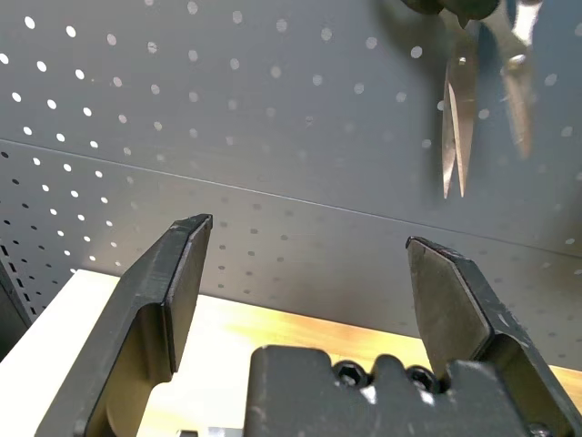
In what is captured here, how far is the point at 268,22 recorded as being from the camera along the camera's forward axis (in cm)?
18.2

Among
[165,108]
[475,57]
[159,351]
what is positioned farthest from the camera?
[165,108]

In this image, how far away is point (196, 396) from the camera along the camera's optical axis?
0.850 ft

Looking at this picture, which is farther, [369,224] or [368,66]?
[369,224]

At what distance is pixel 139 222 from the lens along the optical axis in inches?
11.02

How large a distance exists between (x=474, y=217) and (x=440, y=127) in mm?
73

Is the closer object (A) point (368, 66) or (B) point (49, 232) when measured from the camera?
(A) point (368, 66)

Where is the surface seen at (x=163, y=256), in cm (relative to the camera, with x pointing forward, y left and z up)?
(9.4, 3.3, -0.9)

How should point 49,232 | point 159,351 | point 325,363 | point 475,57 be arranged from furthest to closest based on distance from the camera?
point 49,232
point 475,57
point 159,351
point 325,363

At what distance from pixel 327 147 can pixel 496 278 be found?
0.169 metres

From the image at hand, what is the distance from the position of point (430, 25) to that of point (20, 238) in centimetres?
35.0

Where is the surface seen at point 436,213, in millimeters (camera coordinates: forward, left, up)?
(242, -99, 6)

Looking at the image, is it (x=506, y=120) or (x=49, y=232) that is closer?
(x=506, y=120)

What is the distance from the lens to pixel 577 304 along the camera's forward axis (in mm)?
278

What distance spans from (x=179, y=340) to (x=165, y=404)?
0.198 metres

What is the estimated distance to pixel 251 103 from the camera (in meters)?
0.210

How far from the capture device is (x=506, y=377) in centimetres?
7.6

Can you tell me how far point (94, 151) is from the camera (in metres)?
0.244

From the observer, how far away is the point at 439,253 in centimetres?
10.4

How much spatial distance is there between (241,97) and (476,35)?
0.125 metres

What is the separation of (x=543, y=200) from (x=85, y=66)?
291 mm

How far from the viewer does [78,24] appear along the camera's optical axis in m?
0.194

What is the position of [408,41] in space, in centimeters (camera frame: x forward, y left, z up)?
(17.9, -6.0, 9.1)
